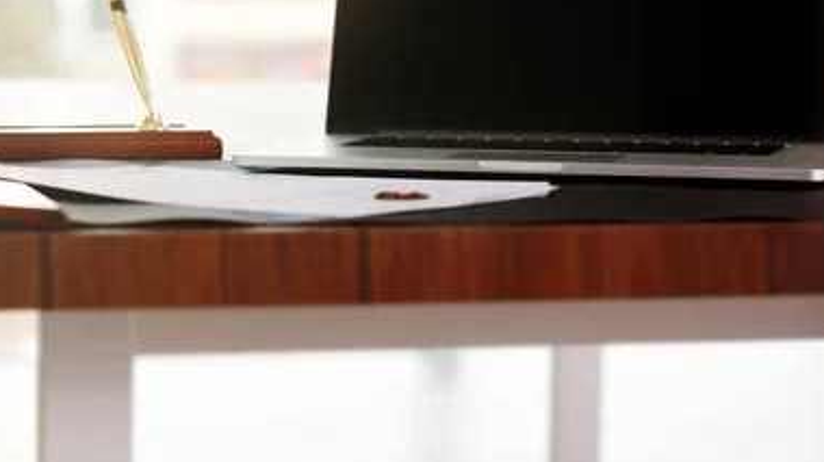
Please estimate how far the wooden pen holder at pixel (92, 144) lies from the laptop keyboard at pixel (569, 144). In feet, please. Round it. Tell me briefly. Looks like 1 ft.
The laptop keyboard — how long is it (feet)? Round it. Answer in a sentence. I'd put the laptop keyboard at 1 ft.
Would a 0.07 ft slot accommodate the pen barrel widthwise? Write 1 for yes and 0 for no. 1
